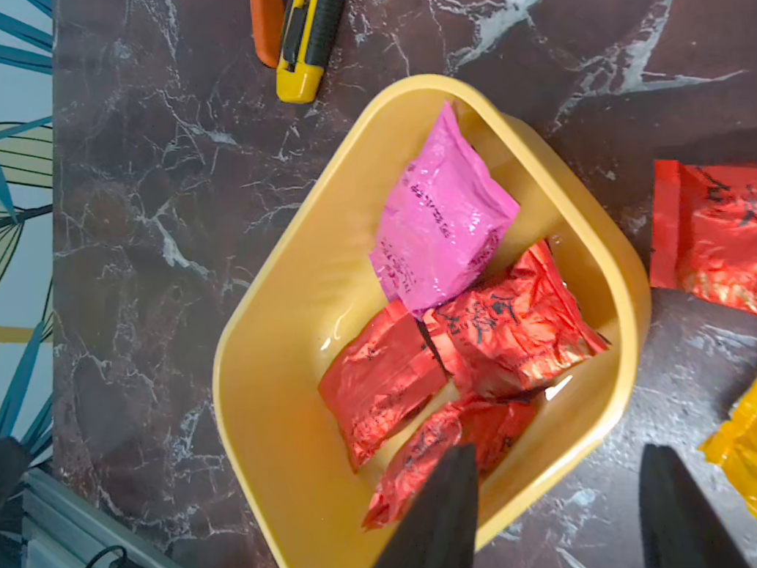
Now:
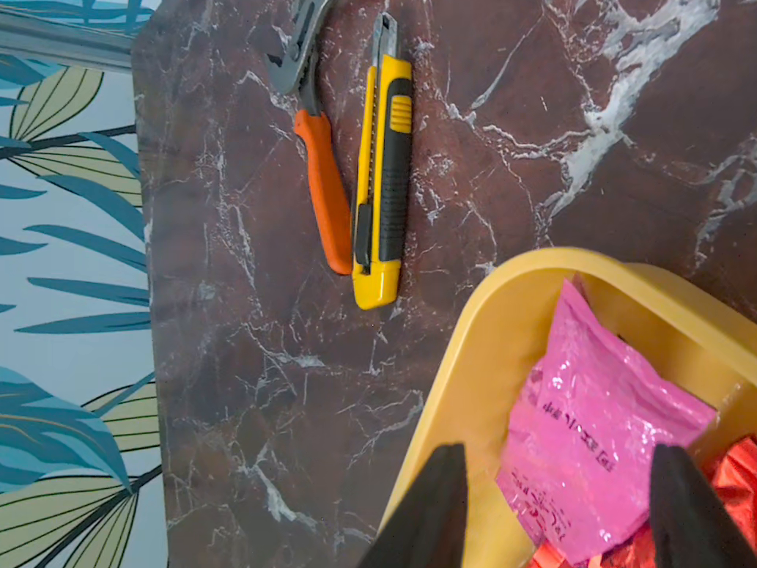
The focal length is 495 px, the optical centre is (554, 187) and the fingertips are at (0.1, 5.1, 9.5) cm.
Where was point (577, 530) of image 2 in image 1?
[419, 286]
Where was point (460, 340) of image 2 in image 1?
[357, 132]
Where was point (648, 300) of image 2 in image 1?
[502, 132]
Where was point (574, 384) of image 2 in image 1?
[436, 175]
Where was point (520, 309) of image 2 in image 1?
[410, 123]
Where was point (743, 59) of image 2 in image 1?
out of view
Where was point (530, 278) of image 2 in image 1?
[420, 95]
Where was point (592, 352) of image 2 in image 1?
[453, 156]
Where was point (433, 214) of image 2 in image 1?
[360, 36]
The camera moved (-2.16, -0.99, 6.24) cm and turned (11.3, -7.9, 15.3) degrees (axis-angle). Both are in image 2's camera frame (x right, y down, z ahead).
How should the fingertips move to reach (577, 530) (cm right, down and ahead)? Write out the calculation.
Same point in image 1: (419, 286)
Lens distortion: small, but non-square pixels can throw off triangulation
Depth ≈ 18.0 cm
Right of the camera ≈ 0.8 cm
Down from the camera ≈ 11.6 cm
Offset = (right, down, depth) − fingertips = (0.8, 11.6, 18.0) − (0.1, 5.1, 9.5) = (0.7, 6.5, 8.5) cm
Between the fingers? no
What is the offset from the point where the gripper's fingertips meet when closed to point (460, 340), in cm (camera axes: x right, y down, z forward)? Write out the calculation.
Same point in image 1: (357, 132)
Lens distortion: small, but non-square pixels can throw off triangulation
Depth ≈ 17.3 cm
Right of the camera ≈ -3.3 cm
Down from the camera ≈ 5.0 cm
Offset = (right, down, depth) − fingertips = (-3.3, 5.0, 17.3) − (0.1, 5.1, 9.5) = (-3.4, -0.1, 7.8) cm
Between the fingers? no
